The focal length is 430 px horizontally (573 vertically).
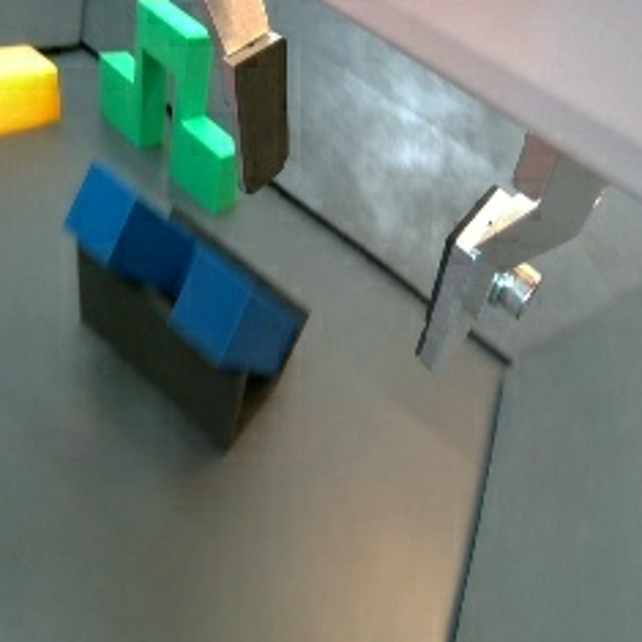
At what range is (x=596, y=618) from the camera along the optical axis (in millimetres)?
202

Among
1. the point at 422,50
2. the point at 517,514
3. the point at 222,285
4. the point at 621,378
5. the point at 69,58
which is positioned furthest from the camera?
the point at 69,58

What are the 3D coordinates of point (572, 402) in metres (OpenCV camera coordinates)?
(0.187, 0.046, 0.319)

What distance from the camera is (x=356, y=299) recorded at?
0.387 metres

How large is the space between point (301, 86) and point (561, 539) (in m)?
0.390

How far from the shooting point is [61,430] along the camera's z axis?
226 mm

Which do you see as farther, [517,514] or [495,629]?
[517,514]

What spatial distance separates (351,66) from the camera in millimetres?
457

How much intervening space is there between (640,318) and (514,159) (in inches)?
6.08

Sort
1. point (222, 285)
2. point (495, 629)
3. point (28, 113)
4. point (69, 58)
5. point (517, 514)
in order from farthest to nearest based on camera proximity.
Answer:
point (69, 58)
point (28, 113)
point (517, 514)
point (495, 629)
point (222, 285)

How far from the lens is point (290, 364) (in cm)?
31.1

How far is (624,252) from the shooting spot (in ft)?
1.310

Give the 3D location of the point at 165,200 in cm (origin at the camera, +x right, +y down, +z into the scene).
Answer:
(-13.9, -8.0, 38.0)

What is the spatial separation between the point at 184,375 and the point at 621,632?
0.773 feet

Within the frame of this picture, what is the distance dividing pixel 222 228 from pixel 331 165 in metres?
0.130

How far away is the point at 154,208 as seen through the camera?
223 millimetres

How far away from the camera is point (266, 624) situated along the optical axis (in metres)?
0.202

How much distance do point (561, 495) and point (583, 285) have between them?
199 millimetres

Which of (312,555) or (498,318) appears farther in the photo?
(498,318)

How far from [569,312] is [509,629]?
0.259 m

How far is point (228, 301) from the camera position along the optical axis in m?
0.194

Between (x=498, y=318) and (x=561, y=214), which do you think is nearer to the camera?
(x=561, y=214)

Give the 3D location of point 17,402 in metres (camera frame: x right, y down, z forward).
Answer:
(-0.165, 0.033, 0.227)
